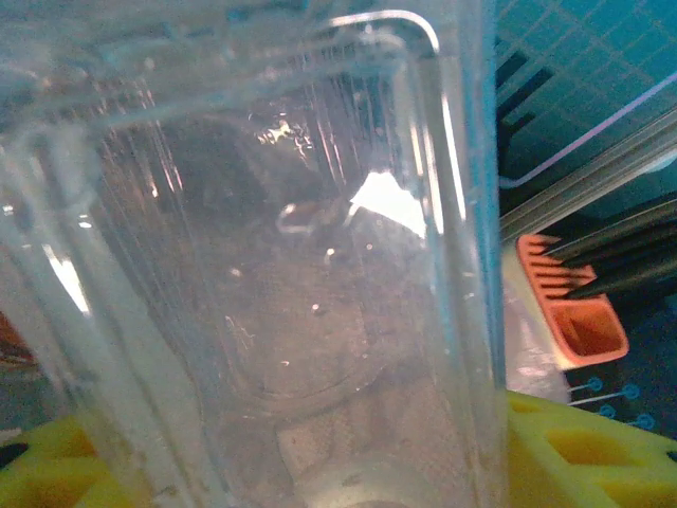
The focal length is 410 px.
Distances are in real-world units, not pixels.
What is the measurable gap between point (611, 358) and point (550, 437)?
40.8cm

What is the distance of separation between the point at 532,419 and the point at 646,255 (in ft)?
1.290

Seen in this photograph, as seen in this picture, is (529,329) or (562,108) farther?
(562,108)

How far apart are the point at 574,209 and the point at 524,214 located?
0.070 meters

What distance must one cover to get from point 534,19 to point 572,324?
28.2 centimetres

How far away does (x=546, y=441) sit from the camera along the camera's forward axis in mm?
63

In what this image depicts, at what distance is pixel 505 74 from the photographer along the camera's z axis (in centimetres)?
38.3

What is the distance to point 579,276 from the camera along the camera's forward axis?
0.427m

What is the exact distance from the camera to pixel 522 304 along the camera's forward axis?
382 millimetres

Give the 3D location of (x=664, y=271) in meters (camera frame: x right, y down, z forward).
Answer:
(0.290, 0.016, 0.362)

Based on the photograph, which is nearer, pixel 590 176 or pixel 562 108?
pixel 562 108

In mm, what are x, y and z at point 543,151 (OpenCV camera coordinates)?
(257, -128, 514)

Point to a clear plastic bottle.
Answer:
[275,265]

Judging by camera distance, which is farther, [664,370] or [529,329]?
[664,370]

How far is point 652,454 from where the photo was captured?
0.061 meters

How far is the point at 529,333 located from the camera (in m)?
0.374

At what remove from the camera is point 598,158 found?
547mm

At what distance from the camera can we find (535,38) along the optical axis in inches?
13.89
